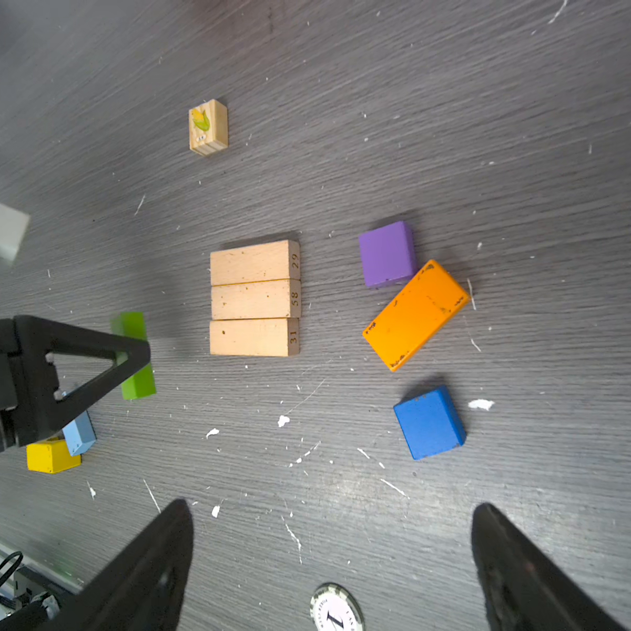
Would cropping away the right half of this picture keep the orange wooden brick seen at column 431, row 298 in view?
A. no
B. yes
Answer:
A.
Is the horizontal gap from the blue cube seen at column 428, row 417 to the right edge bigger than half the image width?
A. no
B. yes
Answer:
A.
